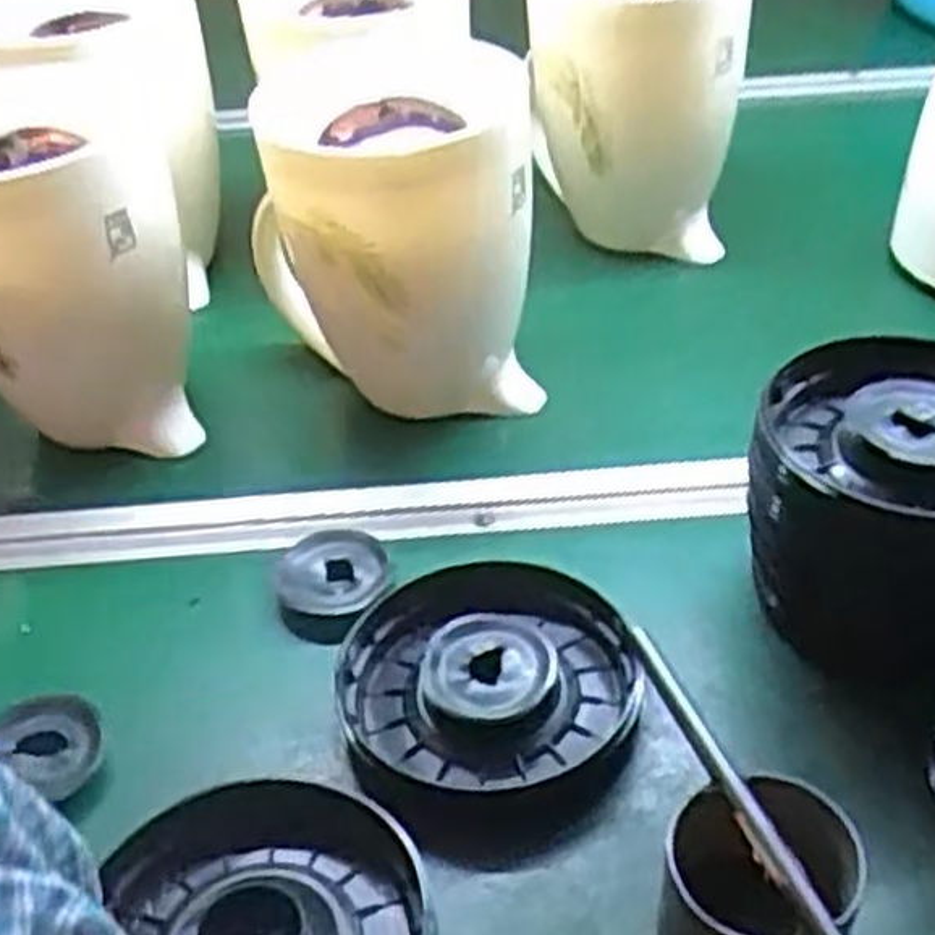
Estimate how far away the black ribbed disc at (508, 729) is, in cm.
56.3
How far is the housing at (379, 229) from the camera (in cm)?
68.6
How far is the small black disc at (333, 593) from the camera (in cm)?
61.9
